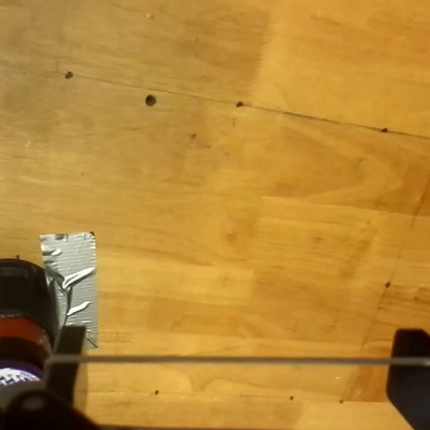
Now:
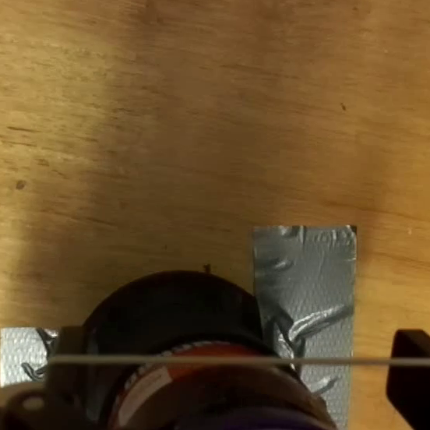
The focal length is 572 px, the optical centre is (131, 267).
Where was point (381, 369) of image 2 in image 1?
[114, 297]
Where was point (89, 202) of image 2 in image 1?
out of view
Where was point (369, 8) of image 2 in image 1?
[91, 125]
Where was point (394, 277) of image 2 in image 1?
[117, 254]
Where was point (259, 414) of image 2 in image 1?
[7, 355]
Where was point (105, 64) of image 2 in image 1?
out of view
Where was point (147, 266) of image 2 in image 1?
out of view
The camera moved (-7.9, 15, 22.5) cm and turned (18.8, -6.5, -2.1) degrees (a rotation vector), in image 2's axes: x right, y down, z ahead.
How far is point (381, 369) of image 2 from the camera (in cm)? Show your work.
Match in image 1: (114, 297)
Lens distortion: small
Without the rotation = (114, 297) rotated by (-18.8, 6.5, 2.1) degrees = (176, 497)
Disparity in x = 176 - 381 = -205 px
Pixels from centre = 176 - 131 = 45 px
Depth = (focal length × move right - pixels from centre × move ahead) / disparity = (572 × (-7.9) - 45 × 22.5) / (-205) = (-4518.8 - 1012.5) / (-205) = -5531.3 / (-205) = 27.0 cm
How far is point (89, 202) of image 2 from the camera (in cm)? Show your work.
Match in image 1: out of view, so can't triangulate
Depth ≈ 25.3 cm
